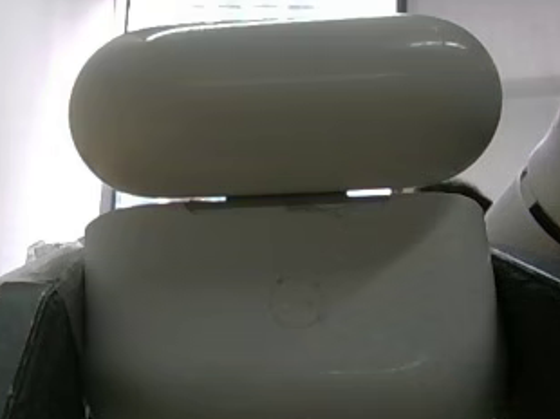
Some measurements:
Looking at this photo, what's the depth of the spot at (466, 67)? Maybe 8.5 cm.
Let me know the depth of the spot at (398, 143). The camera is 8.5 cm from the spot at (398, 143).
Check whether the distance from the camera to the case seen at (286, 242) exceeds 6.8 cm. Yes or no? Yes.
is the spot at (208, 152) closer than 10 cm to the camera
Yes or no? Yes.
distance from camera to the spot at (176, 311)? 8.5 cm, roughly.
